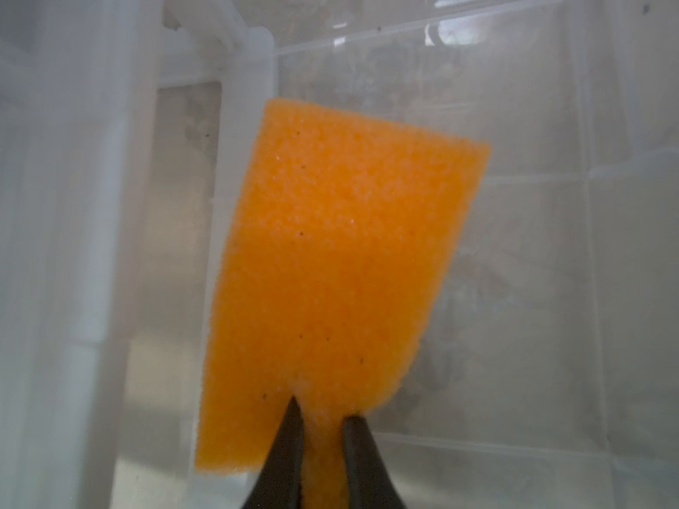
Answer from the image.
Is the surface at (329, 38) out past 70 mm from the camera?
Yep.
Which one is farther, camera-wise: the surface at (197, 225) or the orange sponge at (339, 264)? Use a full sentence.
Between the orange sponge at (339, 264) and the surface at (197, 225), the one that lies farther from the camera is the surface at (197, 225).
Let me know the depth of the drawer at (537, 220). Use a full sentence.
The distance from the camera to the drawer at (537, 220) is 103 mm.
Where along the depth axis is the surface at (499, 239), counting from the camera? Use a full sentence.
From the lens, the surface at (499, 239) is about 105 mm away.
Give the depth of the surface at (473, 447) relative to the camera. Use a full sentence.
The depth of the surface at (473, 447) is 101 mm.
